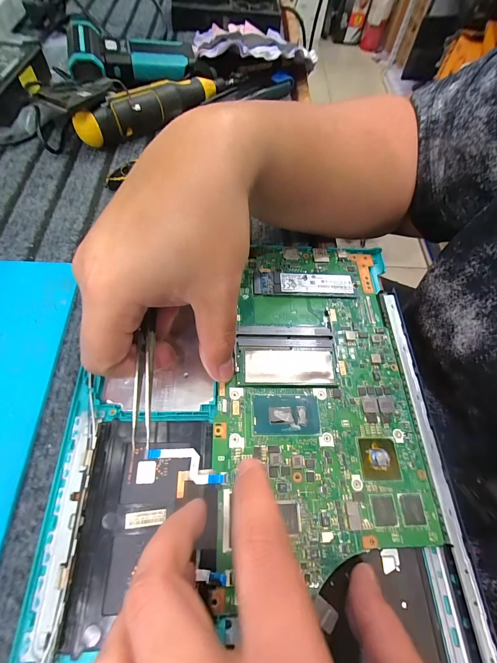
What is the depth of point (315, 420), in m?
0.204
